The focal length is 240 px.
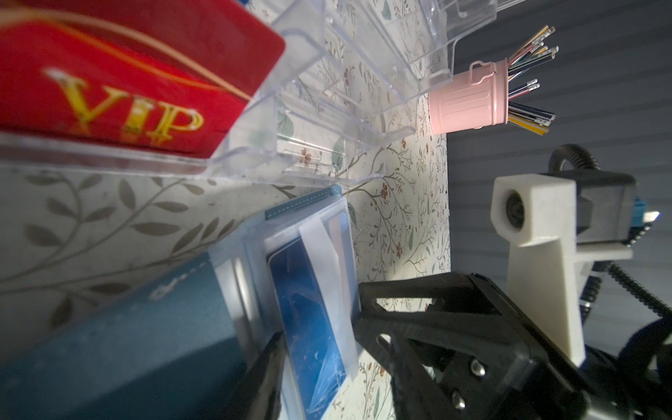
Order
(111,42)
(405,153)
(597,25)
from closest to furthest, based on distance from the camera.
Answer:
1. (111,42)
2. (405,153)
3. (597,25)

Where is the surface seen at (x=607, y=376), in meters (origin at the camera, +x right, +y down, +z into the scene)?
(0.150, 0.086, 0.130)

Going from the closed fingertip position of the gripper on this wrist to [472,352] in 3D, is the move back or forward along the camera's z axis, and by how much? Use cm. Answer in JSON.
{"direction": "forward", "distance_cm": 2.1}

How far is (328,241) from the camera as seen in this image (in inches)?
4.53

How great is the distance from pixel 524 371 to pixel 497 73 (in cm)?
39.6

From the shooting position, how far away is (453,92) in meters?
0.395

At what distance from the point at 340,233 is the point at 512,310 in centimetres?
11.1

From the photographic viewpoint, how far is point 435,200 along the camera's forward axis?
45.6cm

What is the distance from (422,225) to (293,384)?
31.5 centimetres

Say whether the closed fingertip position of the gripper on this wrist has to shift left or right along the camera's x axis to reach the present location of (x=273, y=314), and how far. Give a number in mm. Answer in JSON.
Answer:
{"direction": "left", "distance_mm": 24}

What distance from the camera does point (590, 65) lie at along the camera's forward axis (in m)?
0.482

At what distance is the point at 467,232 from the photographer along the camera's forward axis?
62.1cm

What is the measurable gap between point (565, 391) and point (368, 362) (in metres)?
0.137

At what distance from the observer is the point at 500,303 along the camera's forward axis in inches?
5.54

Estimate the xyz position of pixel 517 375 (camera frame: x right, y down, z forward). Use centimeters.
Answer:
(8.4, 7.2, 11.0)

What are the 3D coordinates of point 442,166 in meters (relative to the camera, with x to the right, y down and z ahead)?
(0.234, -0.091, 0.522)

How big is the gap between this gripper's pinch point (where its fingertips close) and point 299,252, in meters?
0.038

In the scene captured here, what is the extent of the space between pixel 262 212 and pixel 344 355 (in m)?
0.084

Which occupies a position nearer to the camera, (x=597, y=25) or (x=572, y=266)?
(x=572, y=266)

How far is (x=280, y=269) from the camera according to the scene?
0.303ft

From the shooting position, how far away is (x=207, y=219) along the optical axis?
9.3cm

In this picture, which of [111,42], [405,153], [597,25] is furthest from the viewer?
[597,25]

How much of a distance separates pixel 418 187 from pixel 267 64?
32.5 centimetres

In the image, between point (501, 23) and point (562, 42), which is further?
point (501, 23)

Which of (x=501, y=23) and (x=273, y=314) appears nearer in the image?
(x=273, y=314)

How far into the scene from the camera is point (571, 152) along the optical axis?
155 millimetres

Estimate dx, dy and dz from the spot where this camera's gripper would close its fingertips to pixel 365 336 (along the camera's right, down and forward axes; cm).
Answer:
(1.7, 1.6, 4.0)
